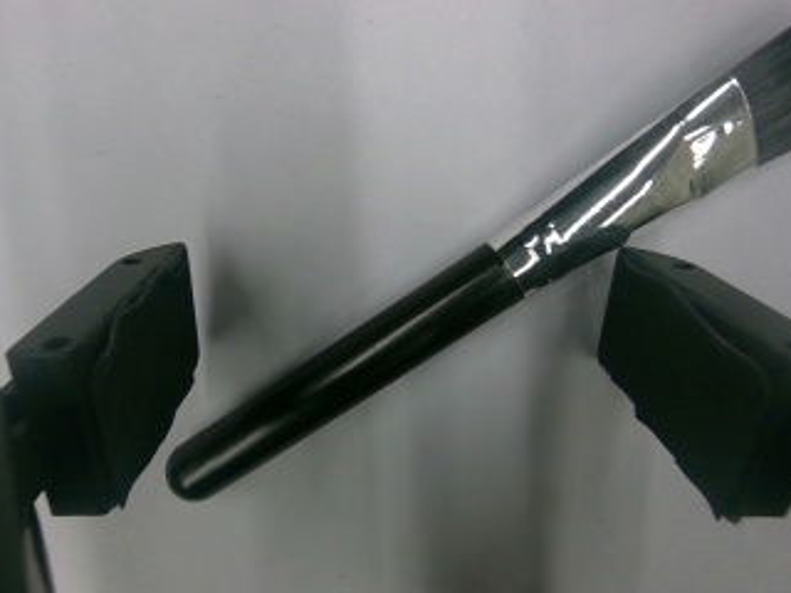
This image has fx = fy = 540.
Next: overall length of the brush handle. Report lengths in meters. Digits only.
0.075
need distance the makeup brush at [787, 92] to the brush handle at [473, 290]
Report lengths in meters. Digits only.
0.061
How much is the width of the brush handle? Report lengths in meters. Digits only.
0.011
